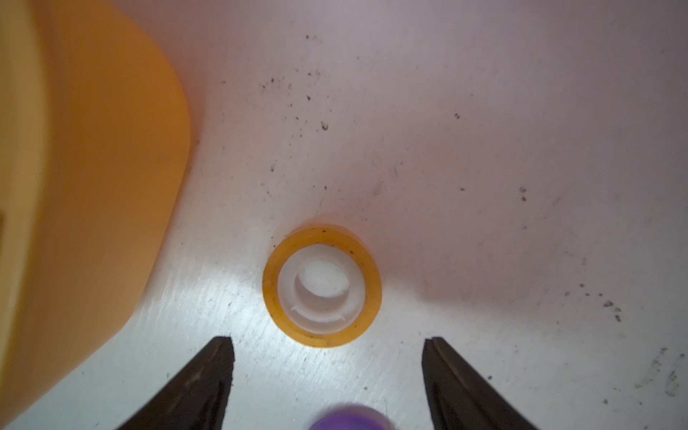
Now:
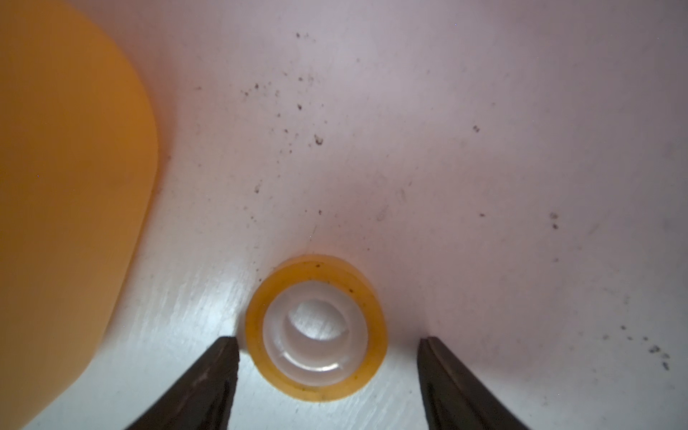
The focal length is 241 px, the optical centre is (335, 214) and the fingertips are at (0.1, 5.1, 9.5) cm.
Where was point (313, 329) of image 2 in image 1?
[319, 286]
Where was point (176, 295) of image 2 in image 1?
[203, 259]
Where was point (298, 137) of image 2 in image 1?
[307, 123]
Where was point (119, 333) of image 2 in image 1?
[154, 293]
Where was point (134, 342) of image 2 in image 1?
[166, 301]
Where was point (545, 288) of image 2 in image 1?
[516, 252]
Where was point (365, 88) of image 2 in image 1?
[363, 81]
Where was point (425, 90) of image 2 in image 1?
[414, 83]
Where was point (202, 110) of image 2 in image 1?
[226, 101]
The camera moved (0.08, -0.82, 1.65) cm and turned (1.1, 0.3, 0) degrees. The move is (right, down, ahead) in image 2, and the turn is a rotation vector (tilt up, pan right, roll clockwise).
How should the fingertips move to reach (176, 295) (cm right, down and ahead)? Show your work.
Match in image 1: (203, 259)
Lens distortion: small
Without the rotation = (203, 259) rotated by (-1.1, -0.3, 0) degrees = (201, 264)
Shift in y = 264 - 295 = -31 px
Pixels from centre = 264 - 214 = 50 px
Depth = (focal length * move down - pixels from centre * move ahead) / shift = (241 * (-0.82) - 50 * 1.65) / (-31) = (-197.62 - 82.5) / (-31) = -280.12 / (-31) = 9.0 cm
Right of the camera ≈ -5.9 cm
Down from the camera ≈ 2.8 cm
Offset = (right, down, depth) - fingertips = (-5.9, 2.8, 9.0) - (0.1, 5.1, 9.5) = (-6.0, -2.3, -0.5) cm
Between the fingers? no
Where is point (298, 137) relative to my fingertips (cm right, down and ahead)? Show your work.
Match in image 1: (307, 123)
Lens distortion: small
Without the rotation = (307, 123) rotated by (-1.1, -0.3, 0) degrees = (306, 128)
Shift in y = 128 - 137 = -9 px, too small to triangulate
Depth ≈ 8.5 cm
Right of the camera ≈ -1.3 cm
Down from the camera ≈ -2.5 cm
Offset = (right, down, depth) - fingertips = (-1.3, -2.5, 8.5) - (0.1, 5.1, 9.5) = (-1.4, -7.6, -1.0) cm
Between the fingers? no
